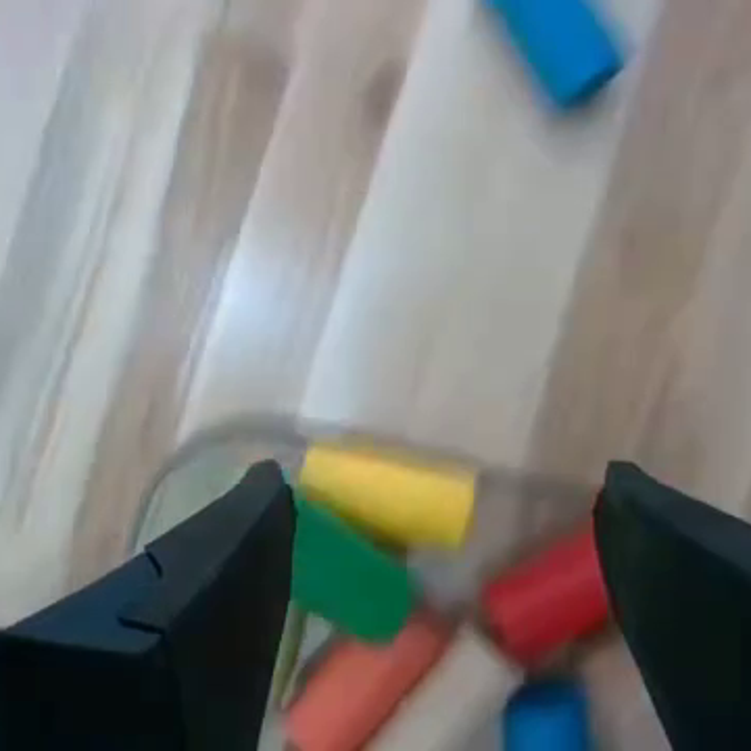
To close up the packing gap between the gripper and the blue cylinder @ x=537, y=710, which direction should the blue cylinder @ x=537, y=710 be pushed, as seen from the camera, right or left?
left
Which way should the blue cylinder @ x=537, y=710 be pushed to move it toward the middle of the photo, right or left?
left
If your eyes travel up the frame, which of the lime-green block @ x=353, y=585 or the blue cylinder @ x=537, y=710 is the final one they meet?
the lime-green block
